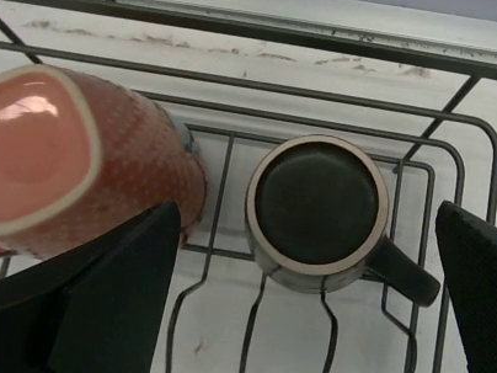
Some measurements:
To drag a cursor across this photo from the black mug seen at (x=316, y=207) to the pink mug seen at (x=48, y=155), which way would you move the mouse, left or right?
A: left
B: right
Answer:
A: left
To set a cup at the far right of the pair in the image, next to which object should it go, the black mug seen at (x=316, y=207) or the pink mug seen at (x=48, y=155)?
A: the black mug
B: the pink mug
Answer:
A: the black mug
